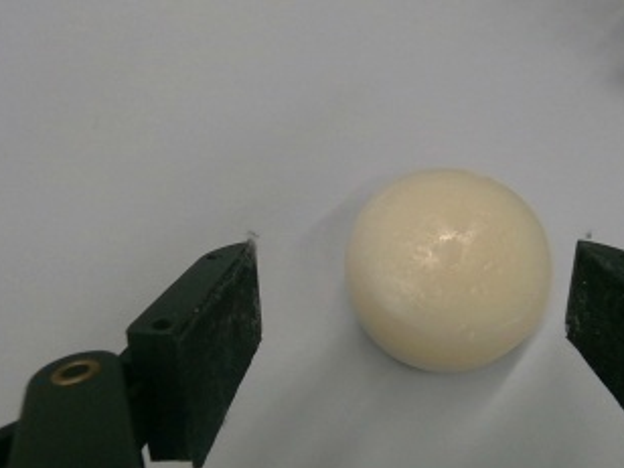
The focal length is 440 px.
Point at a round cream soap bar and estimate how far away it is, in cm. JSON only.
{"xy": [448, 264], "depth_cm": 13.1}
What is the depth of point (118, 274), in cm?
16.4
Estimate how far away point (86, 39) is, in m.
0.227
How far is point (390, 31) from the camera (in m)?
0.238
